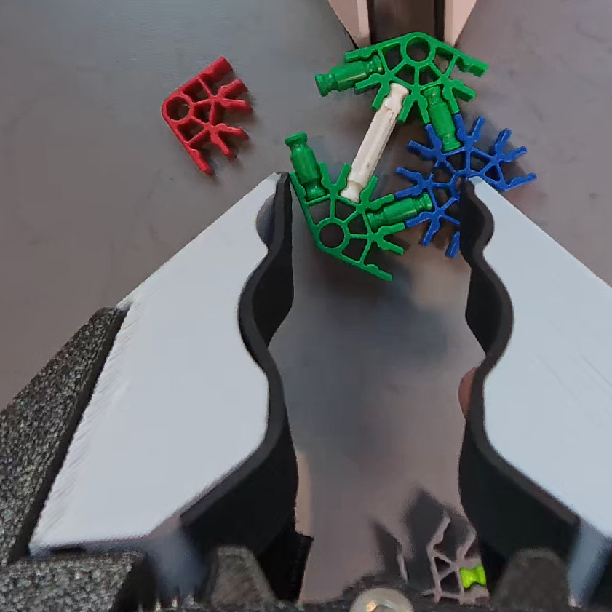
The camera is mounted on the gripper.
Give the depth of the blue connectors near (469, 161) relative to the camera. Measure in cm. approximately 15 cm
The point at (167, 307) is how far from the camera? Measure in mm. approximately 98 mm
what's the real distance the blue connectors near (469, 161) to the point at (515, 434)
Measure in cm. approximately 9 cm
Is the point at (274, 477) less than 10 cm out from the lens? yes
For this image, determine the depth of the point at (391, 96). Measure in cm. approximately 15 cm
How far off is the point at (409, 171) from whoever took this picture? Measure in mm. approximately 149 mm
